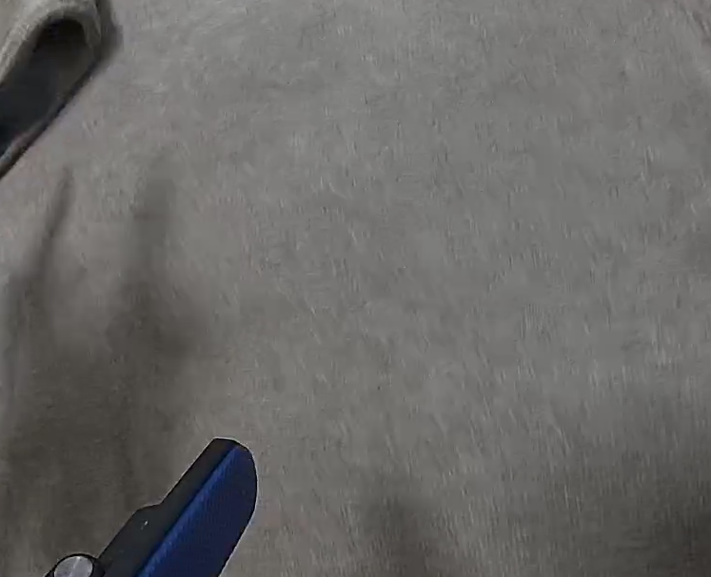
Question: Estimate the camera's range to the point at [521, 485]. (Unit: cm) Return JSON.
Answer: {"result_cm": 14.7}

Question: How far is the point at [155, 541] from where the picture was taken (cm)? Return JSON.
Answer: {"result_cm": 8.5}

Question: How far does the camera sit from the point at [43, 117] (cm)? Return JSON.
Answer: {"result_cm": 23.3}

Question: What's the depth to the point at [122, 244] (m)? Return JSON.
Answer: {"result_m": 0.209}

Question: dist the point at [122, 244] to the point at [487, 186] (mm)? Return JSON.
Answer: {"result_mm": 137}

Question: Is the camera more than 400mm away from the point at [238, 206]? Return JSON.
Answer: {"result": false}

